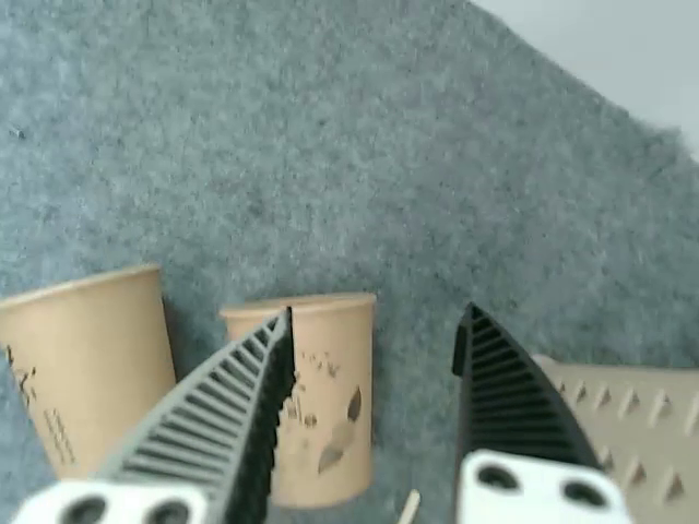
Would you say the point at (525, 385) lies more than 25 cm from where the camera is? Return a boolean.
false

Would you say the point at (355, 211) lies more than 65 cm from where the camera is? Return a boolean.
false

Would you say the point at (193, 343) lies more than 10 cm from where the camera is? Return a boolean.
true

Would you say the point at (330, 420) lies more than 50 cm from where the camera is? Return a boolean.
false

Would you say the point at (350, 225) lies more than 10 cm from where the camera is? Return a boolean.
true

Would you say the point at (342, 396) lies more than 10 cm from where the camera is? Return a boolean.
true

